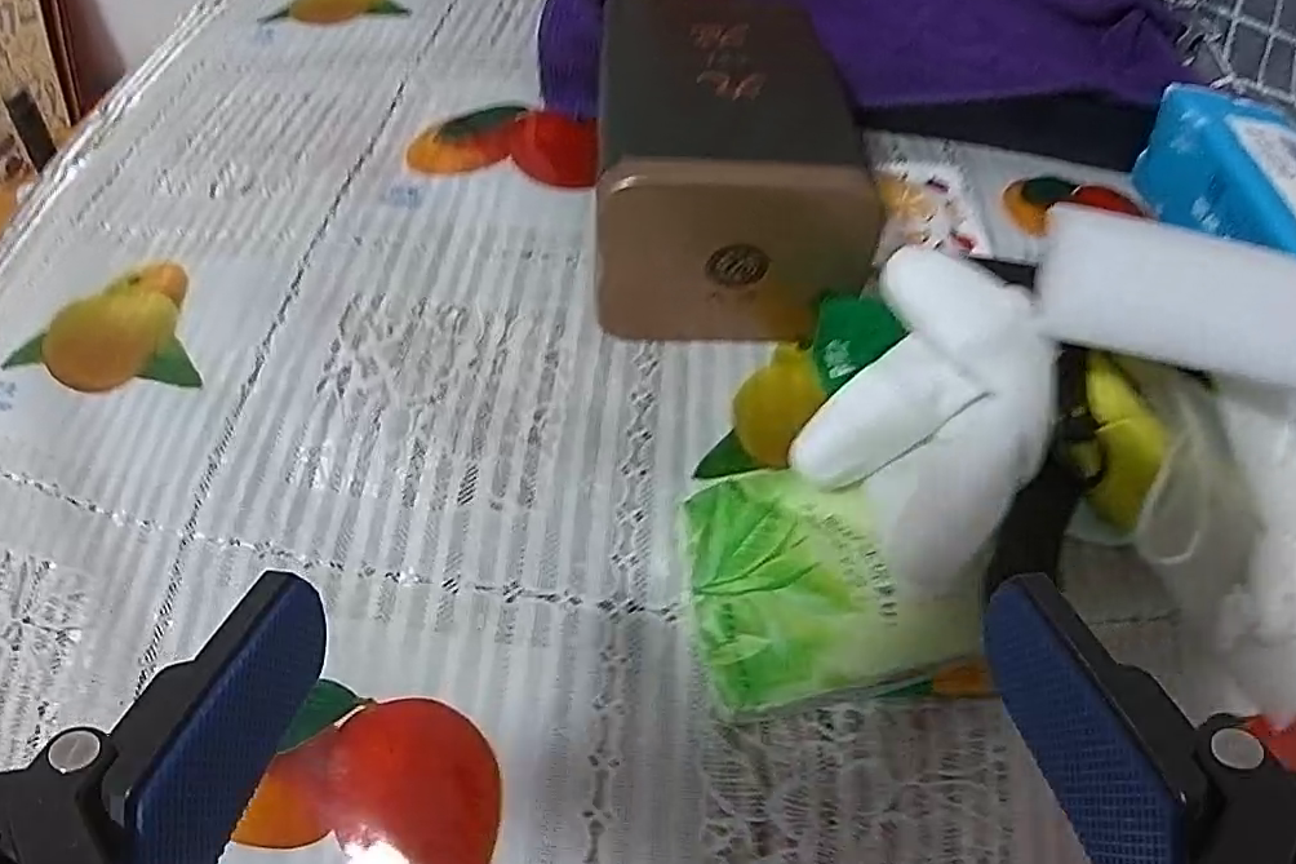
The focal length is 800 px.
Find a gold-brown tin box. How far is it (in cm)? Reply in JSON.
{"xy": [729, 176], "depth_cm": 20.6}
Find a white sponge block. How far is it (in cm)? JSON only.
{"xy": [1197, 289], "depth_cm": 15.4}
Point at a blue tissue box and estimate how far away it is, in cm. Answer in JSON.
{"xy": [1277, 190], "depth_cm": 24.2}
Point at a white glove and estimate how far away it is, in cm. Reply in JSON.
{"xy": [928, 410], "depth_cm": 17.4}
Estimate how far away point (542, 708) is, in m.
0.175
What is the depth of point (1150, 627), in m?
0.191
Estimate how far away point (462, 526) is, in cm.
20.3
